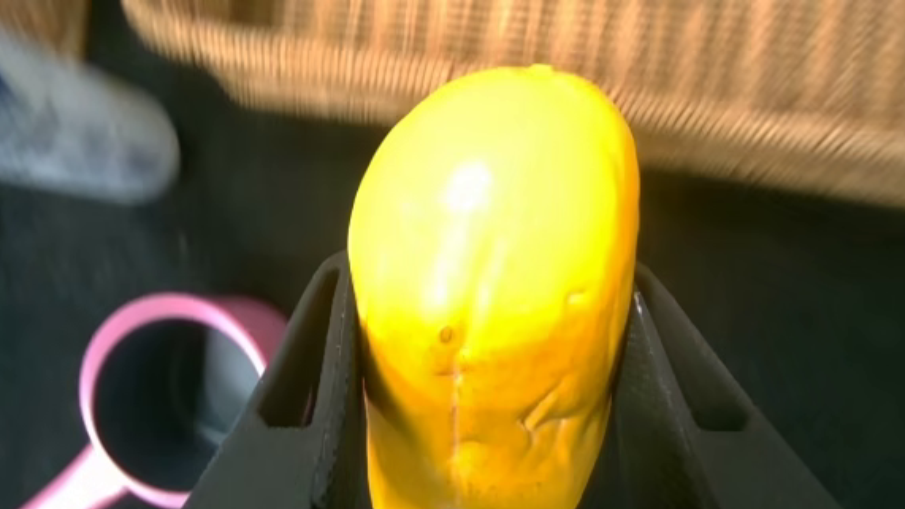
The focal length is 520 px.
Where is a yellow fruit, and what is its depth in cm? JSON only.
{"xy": [495, 227], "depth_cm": 9.4}
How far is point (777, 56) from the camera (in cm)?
22.6
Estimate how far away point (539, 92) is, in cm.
10.3
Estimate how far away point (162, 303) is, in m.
0.210
